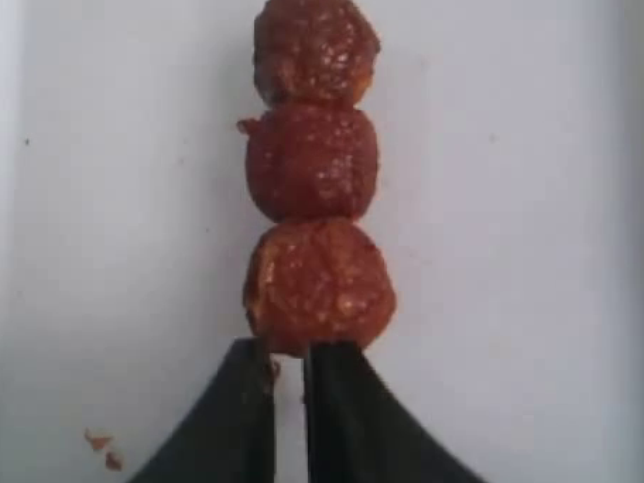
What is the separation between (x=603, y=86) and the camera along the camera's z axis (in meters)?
0.12

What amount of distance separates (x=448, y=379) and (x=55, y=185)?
0.12 meters

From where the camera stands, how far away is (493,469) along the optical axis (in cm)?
12.9

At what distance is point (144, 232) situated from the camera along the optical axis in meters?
0.17

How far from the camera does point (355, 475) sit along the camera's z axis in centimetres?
8.0

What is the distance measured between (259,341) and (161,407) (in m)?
0.06

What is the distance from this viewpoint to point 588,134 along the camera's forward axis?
125mm

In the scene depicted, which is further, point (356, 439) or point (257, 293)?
point (257, 293)

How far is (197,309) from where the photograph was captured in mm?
160

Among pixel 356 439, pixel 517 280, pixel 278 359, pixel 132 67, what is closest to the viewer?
pixel 356 439

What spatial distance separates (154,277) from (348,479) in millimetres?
94

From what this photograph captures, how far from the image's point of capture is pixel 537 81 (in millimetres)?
129

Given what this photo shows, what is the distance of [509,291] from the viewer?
12.9 cm

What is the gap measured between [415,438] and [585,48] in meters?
0.08

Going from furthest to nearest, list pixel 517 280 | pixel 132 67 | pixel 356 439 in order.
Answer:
pixel 132 67, pixel 517 280, pixel 356 439

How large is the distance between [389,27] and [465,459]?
0.09 meters

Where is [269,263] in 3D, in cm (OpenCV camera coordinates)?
(-0.8, 0.3, 11.1)

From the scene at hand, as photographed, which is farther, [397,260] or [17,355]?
[17,355]

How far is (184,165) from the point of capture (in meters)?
0.17

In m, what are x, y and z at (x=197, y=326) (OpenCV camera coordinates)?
(-0.029, 0.020, 0.160)

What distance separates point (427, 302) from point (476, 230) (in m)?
0.02

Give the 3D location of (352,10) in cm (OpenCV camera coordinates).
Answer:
(0.5, -4.0, 11.9)
